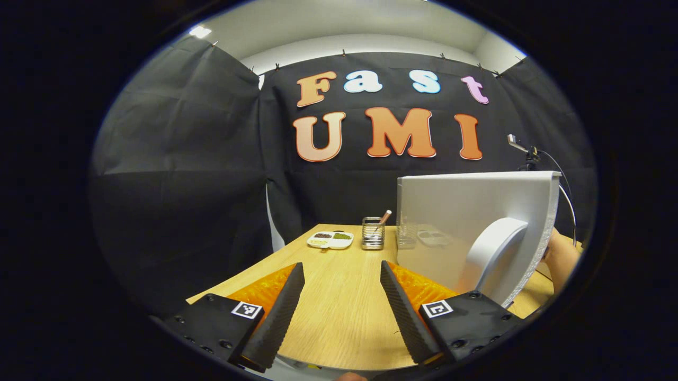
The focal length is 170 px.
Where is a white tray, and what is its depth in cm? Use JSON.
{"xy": [332, 244], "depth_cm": 56.1}
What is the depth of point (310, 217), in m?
1.032
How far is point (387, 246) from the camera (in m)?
0.545
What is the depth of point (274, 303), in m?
0.075
